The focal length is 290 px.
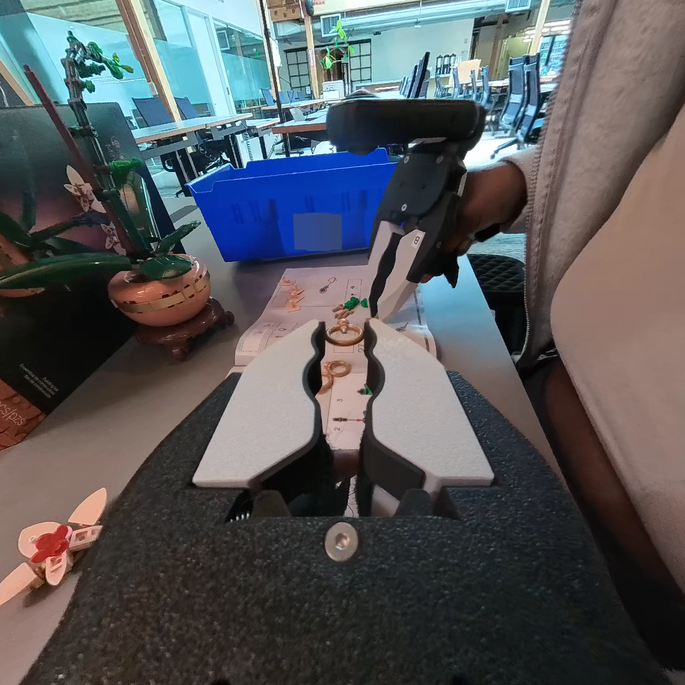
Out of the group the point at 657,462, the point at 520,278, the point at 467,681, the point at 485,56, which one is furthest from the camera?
the point at 485,56

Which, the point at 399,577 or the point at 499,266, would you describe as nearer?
the point at 399,577

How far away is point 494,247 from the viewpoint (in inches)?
72.08

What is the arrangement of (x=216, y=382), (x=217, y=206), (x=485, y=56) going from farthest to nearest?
1. (x=485, y=56)
2. (x=217, y=206)
3. (x=216, y=382)

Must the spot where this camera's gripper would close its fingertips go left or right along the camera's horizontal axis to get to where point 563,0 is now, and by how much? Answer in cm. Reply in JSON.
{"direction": "right", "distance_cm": 321.6}

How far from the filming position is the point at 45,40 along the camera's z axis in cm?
324.9

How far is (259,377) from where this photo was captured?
92 mm

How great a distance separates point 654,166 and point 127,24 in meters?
4.976

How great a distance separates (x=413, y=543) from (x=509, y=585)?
0.015 meters

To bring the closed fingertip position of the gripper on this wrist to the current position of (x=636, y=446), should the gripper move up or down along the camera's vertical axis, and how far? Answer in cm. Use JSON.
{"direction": "down", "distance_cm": 5.8}

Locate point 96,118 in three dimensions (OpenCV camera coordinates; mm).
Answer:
(-223, -202, 260)

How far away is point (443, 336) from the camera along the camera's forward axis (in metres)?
0.265

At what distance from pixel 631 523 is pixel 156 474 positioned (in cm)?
21.7

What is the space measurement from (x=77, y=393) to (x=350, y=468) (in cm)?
24.6

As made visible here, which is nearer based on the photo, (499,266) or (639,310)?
(639,310)

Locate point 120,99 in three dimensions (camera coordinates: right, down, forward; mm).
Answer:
(-2821, -3084, 3651)

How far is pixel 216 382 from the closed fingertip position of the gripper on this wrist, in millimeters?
152

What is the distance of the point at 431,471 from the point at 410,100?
0.225 m

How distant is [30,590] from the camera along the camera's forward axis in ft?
0.466

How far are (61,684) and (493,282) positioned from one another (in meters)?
0.468

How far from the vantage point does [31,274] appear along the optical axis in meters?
0.185

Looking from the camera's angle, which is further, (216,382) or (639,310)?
(216,382)

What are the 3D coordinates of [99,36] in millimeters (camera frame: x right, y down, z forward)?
(-2901, -3650, 3428)

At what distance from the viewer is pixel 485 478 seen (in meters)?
0.063

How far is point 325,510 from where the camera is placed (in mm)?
157

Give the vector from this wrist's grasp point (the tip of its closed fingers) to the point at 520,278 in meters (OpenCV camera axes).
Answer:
(0.253, -0.082, 0.265)

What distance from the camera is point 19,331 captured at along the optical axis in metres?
0.210
